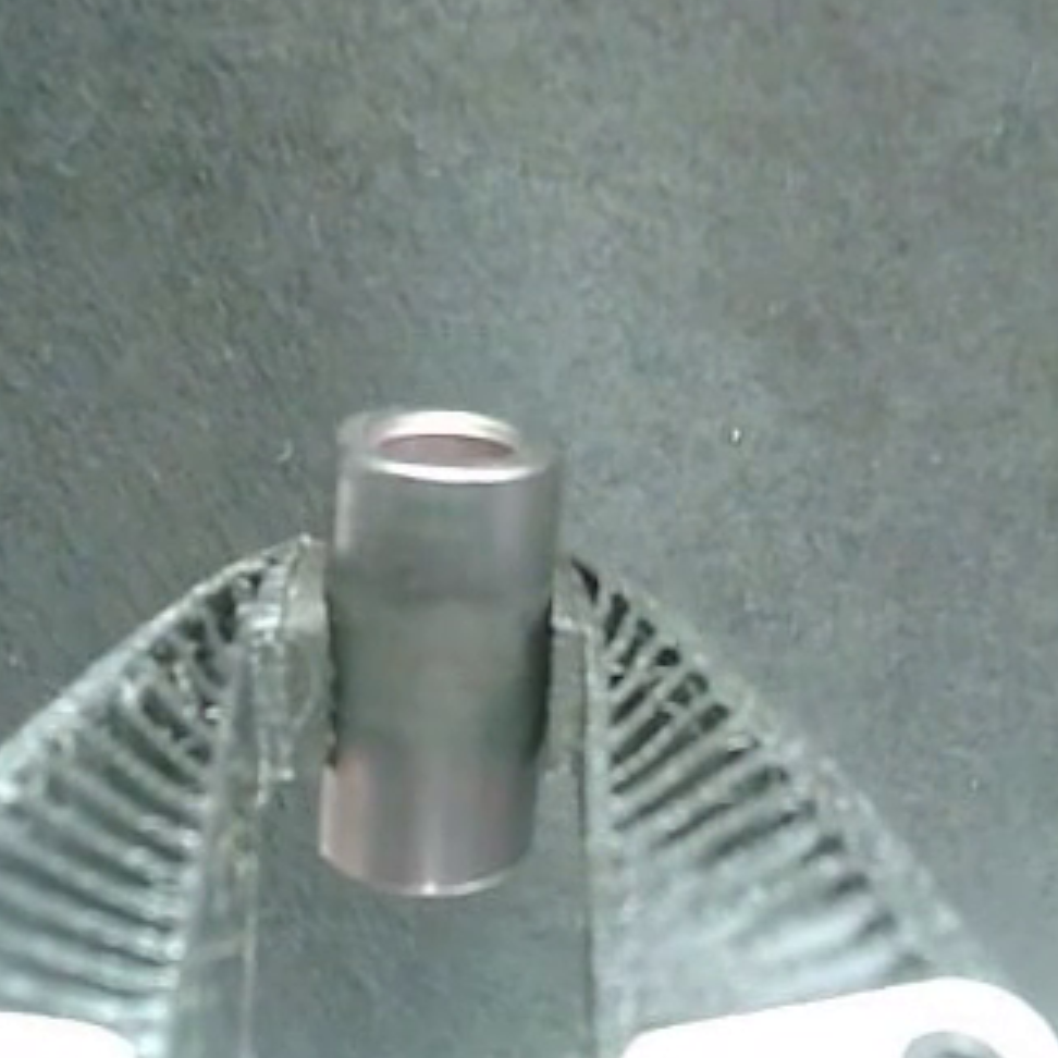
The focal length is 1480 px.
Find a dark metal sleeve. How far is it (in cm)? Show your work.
Position in the image: (445, 651)
Endpoints: (424, 891), (451, 412)
Apparent size = sqrt((451 - 424)^2 + (891 - 412)^2) = 480 px
True size ≈ 4.1 cm
Depth = focal length * true size / apparent size = 1480 * 4.1 / 480 = 12.6 cm
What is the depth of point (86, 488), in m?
0.240
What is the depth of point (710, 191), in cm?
23.0
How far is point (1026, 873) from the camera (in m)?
0.220
